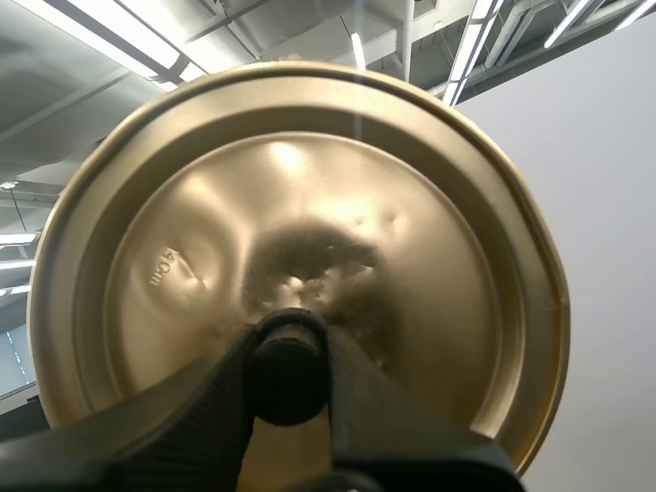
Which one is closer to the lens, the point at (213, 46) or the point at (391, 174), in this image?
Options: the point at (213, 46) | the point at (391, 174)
the point at (391, 174)
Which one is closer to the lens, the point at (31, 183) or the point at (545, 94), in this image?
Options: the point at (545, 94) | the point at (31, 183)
the point at (545, 94)
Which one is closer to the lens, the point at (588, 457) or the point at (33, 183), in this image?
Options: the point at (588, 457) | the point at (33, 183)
the point at (588, 457)
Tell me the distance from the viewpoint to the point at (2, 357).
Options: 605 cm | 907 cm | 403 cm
403 cm
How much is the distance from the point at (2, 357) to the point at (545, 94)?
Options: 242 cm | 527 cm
527 cm
